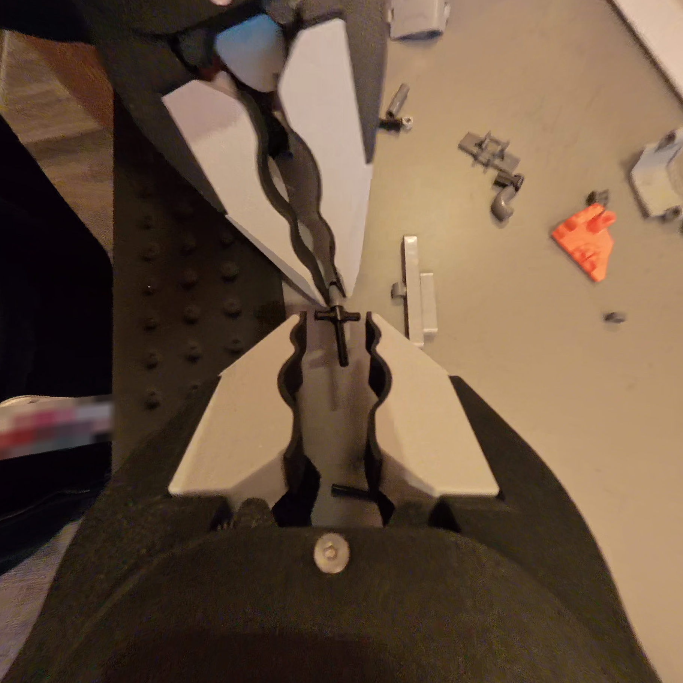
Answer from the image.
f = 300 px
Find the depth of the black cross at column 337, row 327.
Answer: 16.0 centimetres
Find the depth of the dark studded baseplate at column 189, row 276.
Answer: 17.2 centimetres
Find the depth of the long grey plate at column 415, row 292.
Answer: 18.0 centimetres
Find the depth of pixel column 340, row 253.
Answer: 13.8 centimetres
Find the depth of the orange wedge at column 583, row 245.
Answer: 17.7 centimetres
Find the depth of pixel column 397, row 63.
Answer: 21.9 centimetres
